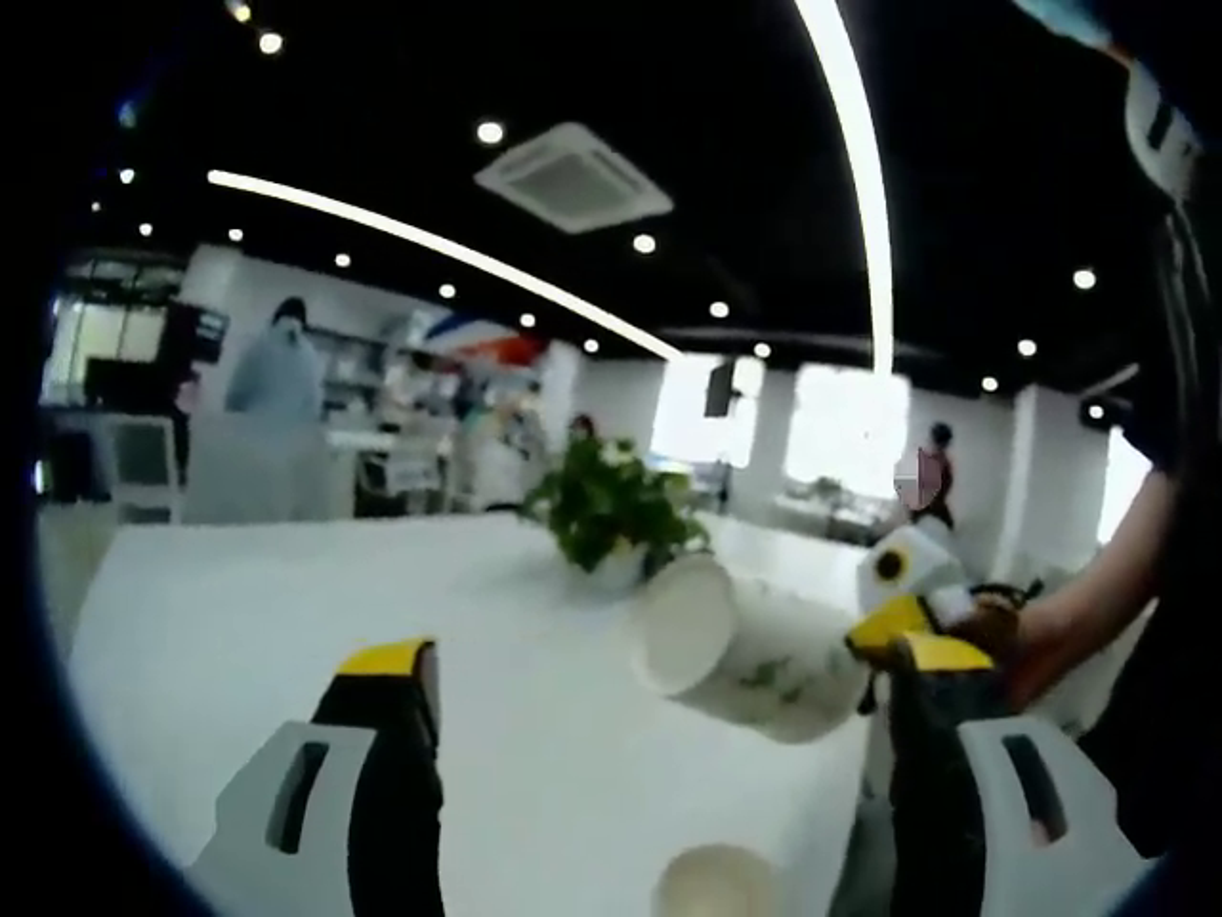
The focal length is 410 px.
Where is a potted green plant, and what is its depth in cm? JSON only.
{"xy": [611, 507], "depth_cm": 73.4}
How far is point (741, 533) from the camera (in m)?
1.711
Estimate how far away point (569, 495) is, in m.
0.769
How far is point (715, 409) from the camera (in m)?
2.279
